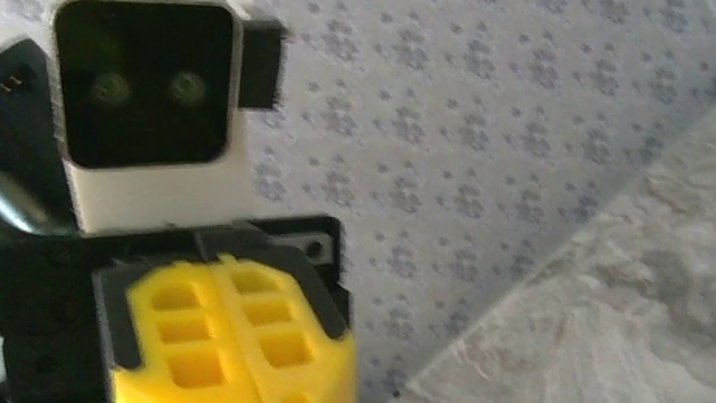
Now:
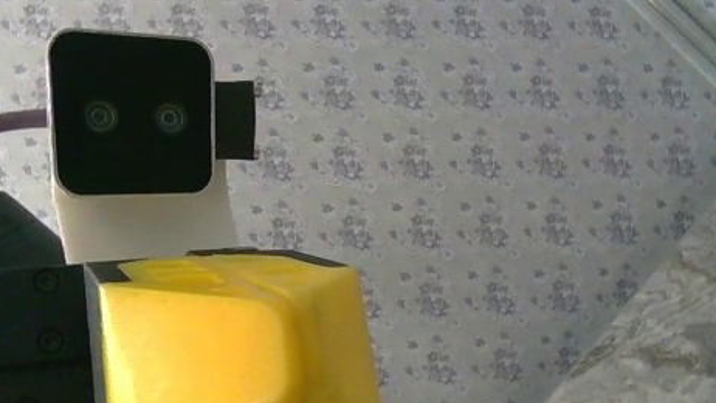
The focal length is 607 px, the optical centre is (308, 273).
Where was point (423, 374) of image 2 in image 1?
[386, 267]
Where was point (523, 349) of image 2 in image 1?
[482, 252]
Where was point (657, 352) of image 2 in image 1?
[614, 273]
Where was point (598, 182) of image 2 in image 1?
[584, 97]
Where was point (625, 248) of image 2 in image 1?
[594, 167]
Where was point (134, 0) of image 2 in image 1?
out of view
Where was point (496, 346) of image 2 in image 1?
[459, 247]
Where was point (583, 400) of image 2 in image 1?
[536, 309]
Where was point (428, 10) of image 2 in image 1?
out of view
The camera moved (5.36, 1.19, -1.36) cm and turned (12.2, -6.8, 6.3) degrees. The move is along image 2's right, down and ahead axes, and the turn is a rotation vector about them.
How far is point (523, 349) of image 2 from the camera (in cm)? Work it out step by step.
Match in image 1: (482, 252)
Lens distortion: small
With the camera's turn undone = (482, 252) rotated by (-12.2, 6.8, -6.3) degrees = (570, 360)
Shift in x = 570 - 523 = 47 px
Pixels from centre = 570 - 308 = 262 px
Depth = (focal length * move right - pixels from centre * move ahead) / shift = (607 * 5.36 - 262 * (-1.36)) / 47 = (3253.52 - (-356.32)) / 47 = 3609.84 / 47 = 76.8 cm
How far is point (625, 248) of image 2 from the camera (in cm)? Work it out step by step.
Match in image 1: (594, 167)
Lens distortion: small
With the camera's turn undone = (594, 167) rotated by (-12.2, 6.8, -6.3) degrees = (673, 259)
Shift in x = 673 - 625 = 48 px
Pixels from centre = 673 - 308 = 365 px
Depth = (focal length * move right - pixels from centre * move ahead) / shift = (607 * 5.36 - 365 * (-1.36)) / 48 = (3253.52 - (-496.4)) / 48 = 3749.92 / 48 = 78.1 cm
